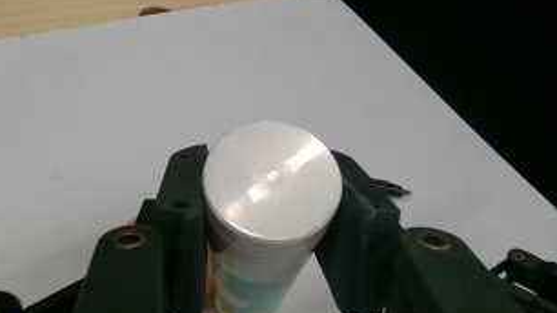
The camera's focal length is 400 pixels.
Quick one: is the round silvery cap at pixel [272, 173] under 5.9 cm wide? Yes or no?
yes
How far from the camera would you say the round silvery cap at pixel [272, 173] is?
around 9.2 cm
